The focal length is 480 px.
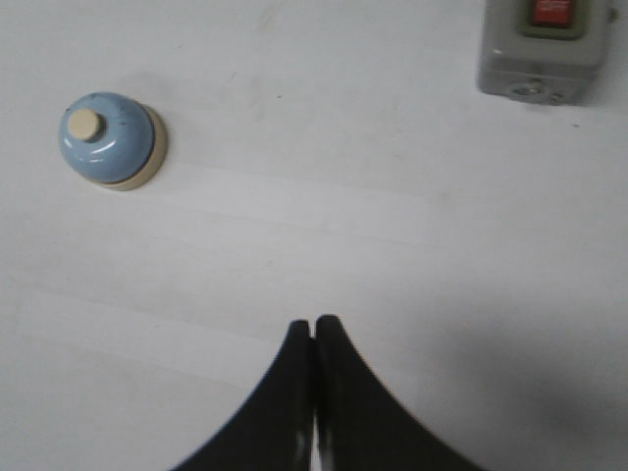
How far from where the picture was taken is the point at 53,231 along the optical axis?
1.012 ft

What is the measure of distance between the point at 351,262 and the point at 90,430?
182mm

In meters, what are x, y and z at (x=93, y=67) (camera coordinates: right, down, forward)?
(-0.150, -0.106, 0.325)

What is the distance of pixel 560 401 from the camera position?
0.839 ft

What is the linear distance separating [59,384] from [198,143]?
168 millimetres

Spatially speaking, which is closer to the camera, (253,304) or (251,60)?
(253,304)

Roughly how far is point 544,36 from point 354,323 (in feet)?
0.584

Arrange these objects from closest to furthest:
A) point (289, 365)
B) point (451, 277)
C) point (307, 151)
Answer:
point (289, 365)
point (451, 277)
point (307, 151)

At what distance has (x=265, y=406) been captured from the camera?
0.254 ft

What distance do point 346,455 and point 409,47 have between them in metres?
0.278

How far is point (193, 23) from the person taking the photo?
32.1 centimetres

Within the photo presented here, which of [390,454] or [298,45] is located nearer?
[390,454]

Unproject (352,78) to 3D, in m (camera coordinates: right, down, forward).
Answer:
(0.022, -0.091, 0.300)

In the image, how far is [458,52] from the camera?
11.53 inches

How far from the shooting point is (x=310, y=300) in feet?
0.923

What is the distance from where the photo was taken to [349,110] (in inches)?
11.67

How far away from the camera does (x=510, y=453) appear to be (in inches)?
10.05

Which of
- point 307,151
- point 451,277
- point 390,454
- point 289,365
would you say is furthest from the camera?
point 307,151

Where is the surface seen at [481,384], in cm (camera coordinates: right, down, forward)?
(8.9, 8.6, 26.2)

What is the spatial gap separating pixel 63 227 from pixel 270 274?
0.138 metres

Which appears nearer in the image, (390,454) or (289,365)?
(390,454)

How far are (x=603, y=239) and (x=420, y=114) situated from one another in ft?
0.405

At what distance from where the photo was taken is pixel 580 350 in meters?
0.258
